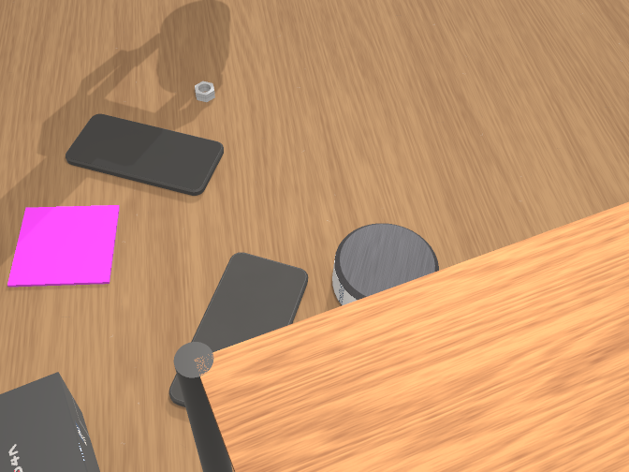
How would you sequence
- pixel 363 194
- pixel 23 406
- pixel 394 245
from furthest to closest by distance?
1. pixel 363 194
2. pixel 394 245
3. pixel 23 406

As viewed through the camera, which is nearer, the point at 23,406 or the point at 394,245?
the point at 23,406

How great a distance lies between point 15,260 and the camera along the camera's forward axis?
0.579m

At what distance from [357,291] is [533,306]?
232 mm

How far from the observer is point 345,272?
54.7 cm

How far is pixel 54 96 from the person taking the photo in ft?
2.321

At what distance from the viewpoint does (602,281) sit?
0.326 m

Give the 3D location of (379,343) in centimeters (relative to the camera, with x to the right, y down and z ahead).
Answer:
(2.8, 4.7, 30.1)

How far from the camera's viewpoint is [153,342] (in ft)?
1.777

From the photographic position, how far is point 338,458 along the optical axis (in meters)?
0.269

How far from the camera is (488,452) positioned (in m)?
0.274

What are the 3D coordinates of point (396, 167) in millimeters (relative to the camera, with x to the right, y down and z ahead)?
(79, -67, 667)

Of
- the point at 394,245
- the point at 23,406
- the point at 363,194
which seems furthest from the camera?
the point at 363,194

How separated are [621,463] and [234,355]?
0.161 meters

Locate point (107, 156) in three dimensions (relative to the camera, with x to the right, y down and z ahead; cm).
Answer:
(-19.8, -7.5, 64.8)

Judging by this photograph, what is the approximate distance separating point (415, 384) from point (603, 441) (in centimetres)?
7.7

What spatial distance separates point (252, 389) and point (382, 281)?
27.2 centimetres

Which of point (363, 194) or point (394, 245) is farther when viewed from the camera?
point (363, 194)

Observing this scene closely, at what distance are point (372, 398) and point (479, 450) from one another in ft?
0.153

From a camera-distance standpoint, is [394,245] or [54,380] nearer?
[54,380]

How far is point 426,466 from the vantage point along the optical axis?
269 mm

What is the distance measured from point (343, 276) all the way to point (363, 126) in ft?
0.692

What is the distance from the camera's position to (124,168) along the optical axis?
0.641m
